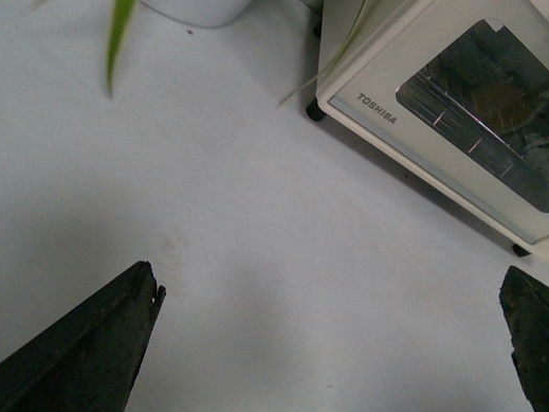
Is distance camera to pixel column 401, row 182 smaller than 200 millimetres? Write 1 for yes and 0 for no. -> 0
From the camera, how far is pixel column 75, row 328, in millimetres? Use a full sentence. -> The distance between the lens and pixel column 75, row 328 is 74 millimetres.
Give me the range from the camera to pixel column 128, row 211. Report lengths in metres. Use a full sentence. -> Seen from the camera, pixel column 128, row 211 lies at a depth of 0.223 metres.
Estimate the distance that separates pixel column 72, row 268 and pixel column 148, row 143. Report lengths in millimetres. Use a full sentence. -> In the real scene, pixel column 72, row 268 and pixel column 148, row 143 are separated by 92 millimetres, point to point.
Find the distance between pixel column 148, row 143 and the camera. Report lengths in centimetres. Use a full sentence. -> The distance between the lens and pixel column 148, row 143 is 25.3 centimetres.
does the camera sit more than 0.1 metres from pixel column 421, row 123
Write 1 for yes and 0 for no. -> 1
